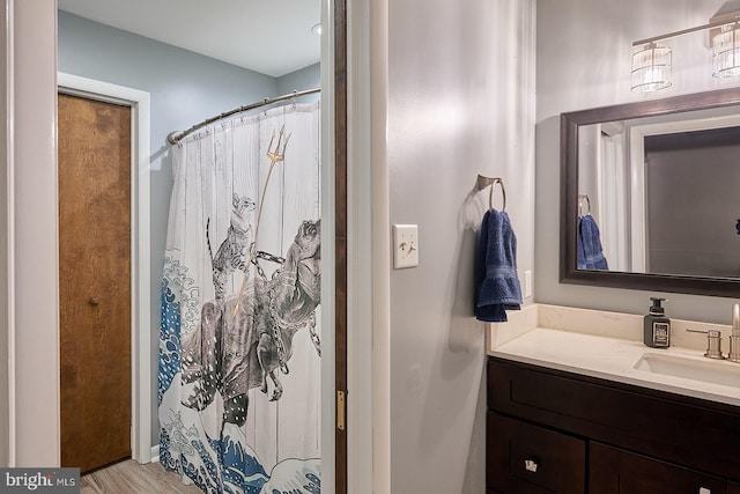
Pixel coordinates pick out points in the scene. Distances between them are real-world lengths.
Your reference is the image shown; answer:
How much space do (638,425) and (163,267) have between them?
2.40 m

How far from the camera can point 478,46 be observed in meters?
1.46

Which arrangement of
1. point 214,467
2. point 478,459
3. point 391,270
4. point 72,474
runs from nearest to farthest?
point 72,474 < point 391,270 < point 478,459 < point 214,467

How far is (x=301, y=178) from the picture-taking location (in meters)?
1.79

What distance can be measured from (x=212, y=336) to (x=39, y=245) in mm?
1655

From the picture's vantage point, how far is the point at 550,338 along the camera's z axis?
174 cm

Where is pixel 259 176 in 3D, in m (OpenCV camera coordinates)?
(-0.49, -0.31, 1.95)

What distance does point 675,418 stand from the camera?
122cm

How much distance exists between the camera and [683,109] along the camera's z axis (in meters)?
1.61

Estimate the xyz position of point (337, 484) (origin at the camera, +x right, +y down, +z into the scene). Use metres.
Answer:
(-0.08, 0.59, 1.10)

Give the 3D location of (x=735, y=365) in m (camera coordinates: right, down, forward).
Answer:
(1.17, 0.38, 1.41)

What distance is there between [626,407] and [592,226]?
782mm

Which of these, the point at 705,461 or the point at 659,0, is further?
the point at 659,0

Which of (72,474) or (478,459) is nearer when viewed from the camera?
(72,474)

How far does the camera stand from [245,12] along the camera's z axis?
2.21 metres

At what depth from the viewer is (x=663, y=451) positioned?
1.24 meters

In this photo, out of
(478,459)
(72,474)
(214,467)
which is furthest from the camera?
(214,467)

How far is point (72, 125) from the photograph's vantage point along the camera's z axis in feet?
7.41

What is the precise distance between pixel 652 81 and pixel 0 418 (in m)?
2.00

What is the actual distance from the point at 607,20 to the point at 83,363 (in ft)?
9.62

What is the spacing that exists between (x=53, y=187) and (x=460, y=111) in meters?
1.09

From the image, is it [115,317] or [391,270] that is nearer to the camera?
[391,270]

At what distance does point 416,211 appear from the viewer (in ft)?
3.89
